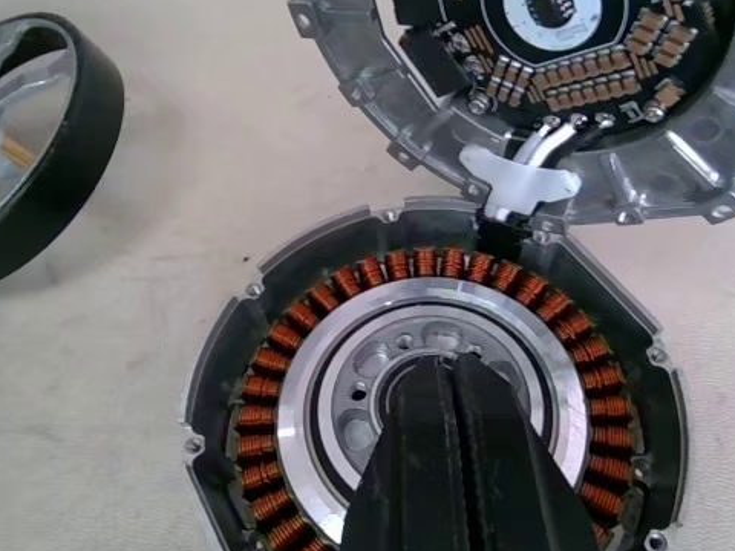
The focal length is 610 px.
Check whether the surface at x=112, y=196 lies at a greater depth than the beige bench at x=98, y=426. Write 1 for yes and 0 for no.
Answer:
1
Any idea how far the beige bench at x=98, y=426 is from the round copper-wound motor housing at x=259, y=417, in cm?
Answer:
Approximately 4.9 cm
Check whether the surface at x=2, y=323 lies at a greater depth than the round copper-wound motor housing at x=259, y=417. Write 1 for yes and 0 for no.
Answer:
1
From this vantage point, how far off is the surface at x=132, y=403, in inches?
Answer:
Approximately 5.6 in
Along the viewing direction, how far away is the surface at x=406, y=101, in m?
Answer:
Approximately 0.116 m
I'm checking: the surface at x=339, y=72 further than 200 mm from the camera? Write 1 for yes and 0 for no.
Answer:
0
